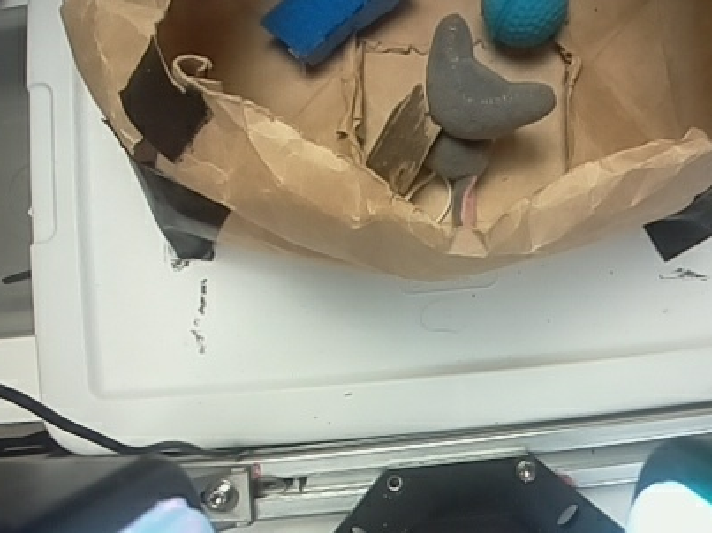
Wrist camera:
[INFO] camera-to-grey curved toy distance: 24.6 centimeters
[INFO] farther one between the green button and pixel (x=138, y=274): Not in this picture
[INFO] camera-to-metal rail @ (x=569, y=449) distance: 26.5 centimeters
